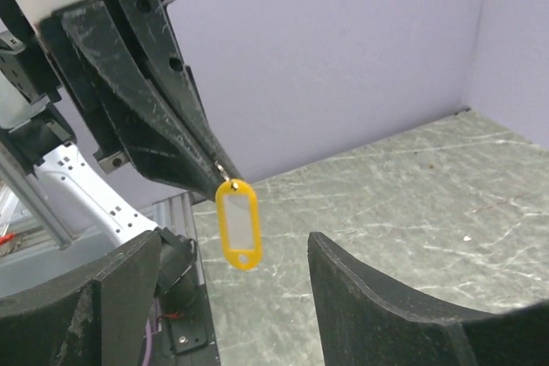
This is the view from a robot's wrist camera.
A gripper closing on the yellow tag needs an opening of about two centimetres.
In the real world, the longest dimension of the yellow tag is about five centimetres.
From the viewpoint of this photo, the yellow tag is eighteen centimetres away.
